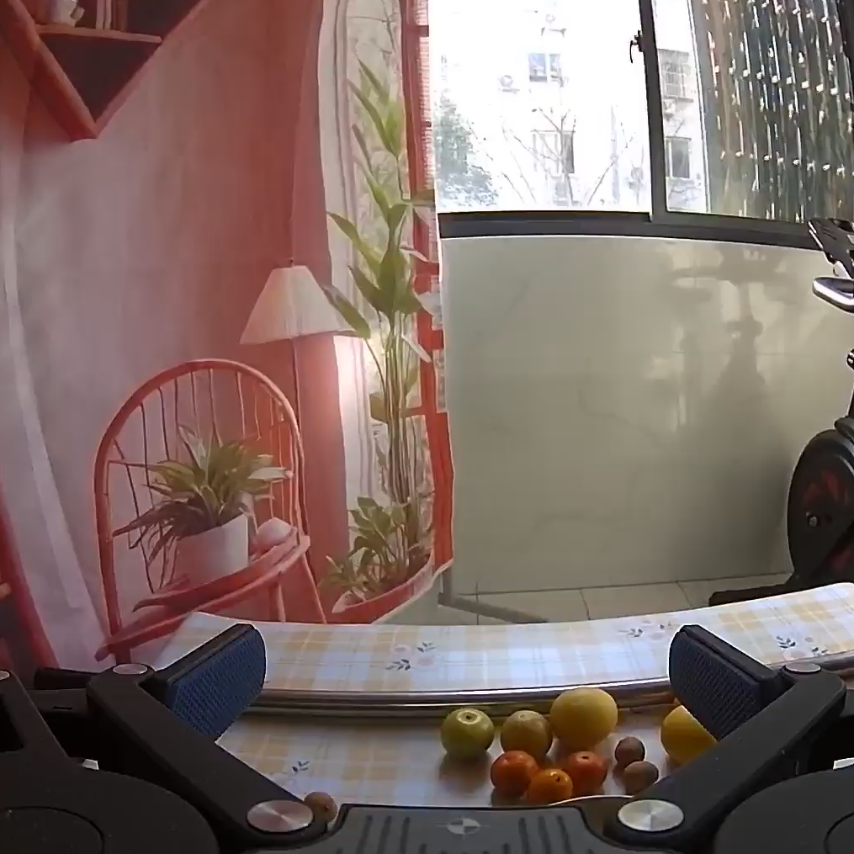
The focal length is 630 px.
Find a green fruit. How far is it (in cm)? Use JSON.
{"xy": [469, 731], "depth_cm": 51.5}
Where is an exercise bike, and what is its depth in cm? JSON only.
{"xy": [852, 477], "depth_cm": 125.4}
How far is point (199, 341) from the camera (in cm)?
83.8
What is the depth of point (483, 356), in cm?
156.5
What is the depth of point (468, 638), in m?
0.73
